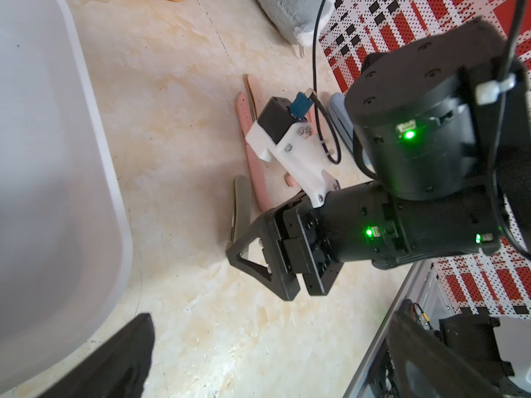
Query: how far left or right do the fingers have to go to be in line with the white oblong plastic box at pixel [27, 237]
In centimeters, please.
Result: 16 cm to the left
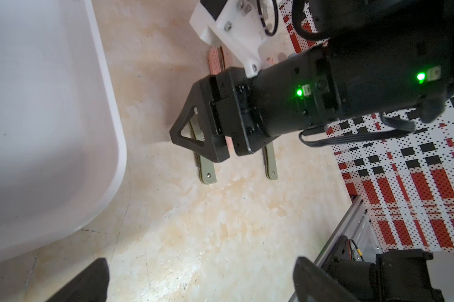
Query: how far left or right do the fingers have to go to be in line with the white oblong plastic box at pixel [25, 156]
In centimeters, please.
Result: 14 cm to the left
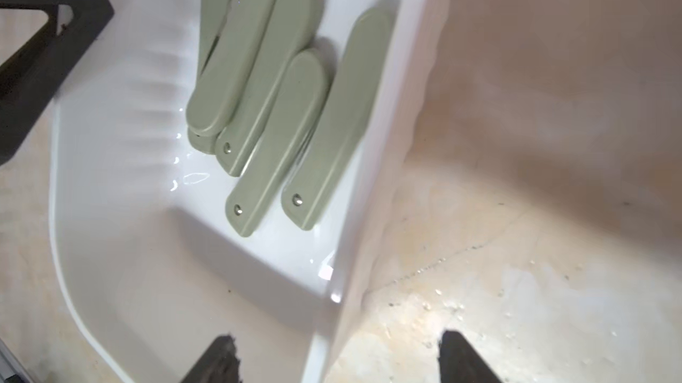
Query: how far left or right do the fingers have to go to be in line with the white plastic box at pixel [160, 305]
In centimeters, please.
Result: 10 cm to the left
